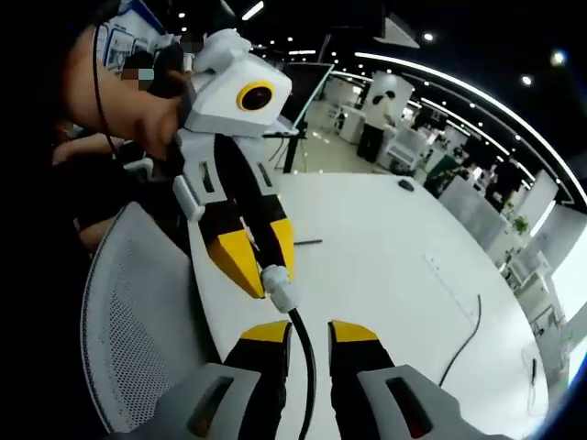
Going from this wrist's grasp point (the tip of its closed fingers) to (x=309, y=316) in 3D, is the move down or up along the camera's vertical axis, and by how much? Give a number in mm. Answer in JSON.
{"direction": "down", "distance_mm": 89}

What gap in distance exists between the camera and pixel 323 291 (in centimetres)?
34.8

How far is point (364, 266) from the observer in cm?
42.2

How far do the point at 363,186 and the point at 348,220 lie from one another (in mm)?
268

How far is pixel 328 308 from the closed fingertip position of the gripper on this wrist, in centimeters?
22.1

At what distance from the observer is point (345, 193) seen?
636 millimetres

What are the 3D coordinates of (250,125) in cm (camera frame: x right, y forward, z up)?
(-4.2, 13.8, 8.3)

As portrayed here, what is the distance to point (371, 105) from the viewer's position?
9.110 ft

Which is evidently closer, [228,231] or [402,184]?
[228,231]

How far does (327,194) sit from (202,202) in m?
0.521

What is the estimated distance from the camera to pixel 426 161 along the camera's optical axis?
4.264 meters

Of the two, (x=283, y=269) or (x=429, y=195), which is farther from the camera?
(x=429, y=195)

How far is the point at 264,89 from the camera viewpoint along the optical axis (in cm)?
10.7

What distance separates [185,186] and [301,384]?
0.287 m

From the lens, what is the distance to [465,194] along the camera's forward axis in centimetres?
82.2

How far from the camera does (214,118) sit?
0.360ft

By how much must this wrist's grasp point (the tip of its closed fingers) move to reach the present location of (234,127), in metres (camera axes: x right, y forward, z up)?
(-0.057, 0.005, 0.140)

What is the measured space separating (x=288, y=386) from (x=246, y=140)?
0.311 meters

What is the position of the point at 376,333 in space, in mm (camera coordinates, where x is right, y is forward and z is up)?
(139, 305, -197)

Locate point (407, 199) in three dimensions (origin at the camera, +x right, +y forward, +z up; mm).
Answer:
(479, 783, 128)

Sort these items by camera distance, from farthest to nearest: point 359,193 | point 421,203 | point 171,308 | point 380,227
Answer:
1. point 421,203
2. point 359,193
3. point 380,227
4. point 171,308

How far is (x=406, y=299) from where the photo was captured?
14.90 inches

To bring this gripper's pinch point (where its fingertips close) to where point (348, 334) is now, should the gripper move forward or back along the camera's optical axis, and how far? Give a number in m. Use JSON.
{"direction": "back", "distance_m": 0.040}

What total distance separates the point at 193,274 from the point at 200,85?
1.013 ft

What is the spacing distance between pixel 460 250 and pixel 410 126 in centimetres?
250.1

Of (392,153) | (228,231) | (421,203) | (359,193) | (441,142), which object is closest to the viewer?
(228,231)

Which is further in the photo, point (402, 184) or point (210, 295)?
point (402, 184)
